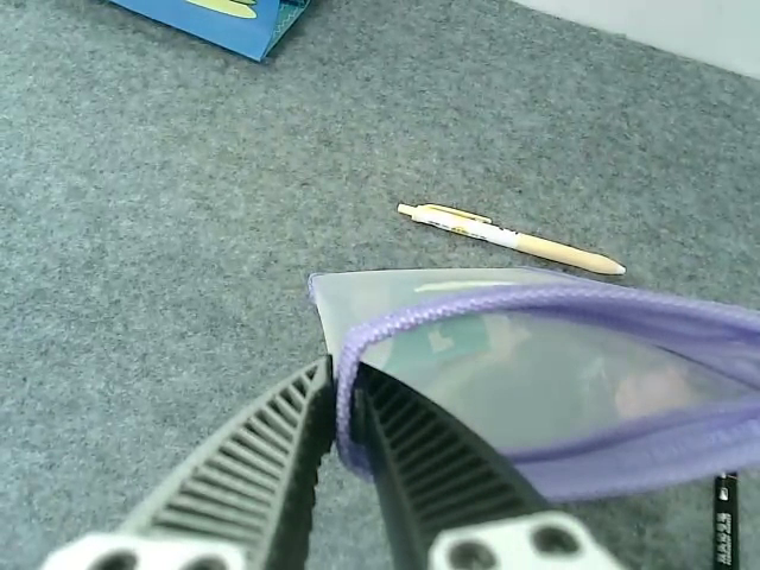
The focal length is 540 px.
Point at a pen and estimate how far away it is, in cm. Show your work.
Pixel: (476, 226)
Edges: (399, 205), (624, 269)
Size in pixels = √((624 - 399)² + (269 - 205)²) = 234 px
Physical size ≈ 14.4 cm
Distance = focal length × physical size / size in pixels = 540 × 14.4 / 234 = 33.2 cm
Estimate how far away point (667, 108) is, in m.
0.393
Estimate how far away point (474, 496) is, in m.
0.088
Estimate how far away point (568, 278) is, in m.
0.329
